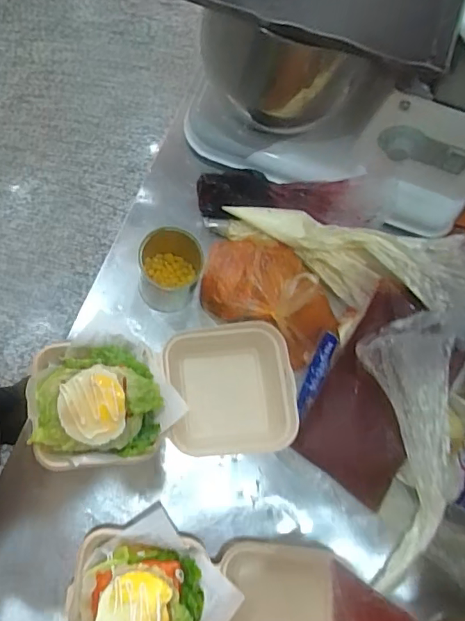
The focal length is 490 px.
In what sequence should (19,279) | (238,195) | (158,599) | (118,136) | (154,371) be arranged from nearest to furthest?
(158,599)
(154,371)
(238,195)
(19,279)
(118,136)

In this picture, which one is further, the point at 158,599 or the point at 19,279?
the point at 19,279

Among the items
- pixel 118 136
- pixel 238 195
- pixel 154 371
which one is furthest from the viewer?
pixel 118 136

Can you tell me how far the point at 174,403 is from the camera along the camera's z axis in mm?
558

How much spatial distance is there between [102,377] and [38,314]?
37.22 inches

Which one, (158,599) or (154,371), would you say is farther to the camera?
(154,371)

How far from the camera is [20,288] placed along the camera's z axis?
1387 millimetres

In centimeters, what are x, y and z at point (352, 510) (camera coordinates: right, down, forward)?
(13.8, 23.6, 60.7)

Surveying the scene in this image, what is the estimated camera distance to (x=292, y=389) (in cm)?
59.5

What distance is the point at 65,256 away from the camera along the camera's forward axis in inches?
56.45

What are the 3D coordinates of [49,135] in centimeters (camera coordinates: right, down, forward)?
(-60.7, -57.8, 155.2)

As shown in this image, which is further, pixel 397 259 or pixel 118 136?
pixel 118 136

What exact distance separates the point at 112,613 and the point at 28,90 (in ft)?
5.276

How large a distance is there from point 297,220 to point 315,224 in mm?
23

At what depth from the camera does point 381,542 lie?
0.603m

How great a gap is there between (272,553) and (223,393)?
0.189 m

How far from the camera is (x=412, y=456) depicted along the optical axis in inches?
22.55

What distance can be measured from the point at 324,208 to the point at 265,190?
80 millimetres

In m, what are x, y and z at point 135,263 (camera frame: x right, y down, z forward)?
(-0.129, -0.062, 0.631)

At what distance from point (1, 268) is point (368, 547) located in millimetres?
1228

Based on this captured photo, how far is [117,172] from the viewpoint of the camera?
1.559 m

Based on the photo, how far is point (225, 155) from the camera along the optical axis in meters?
0.691

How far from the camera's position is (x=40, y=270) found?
140.8 cm
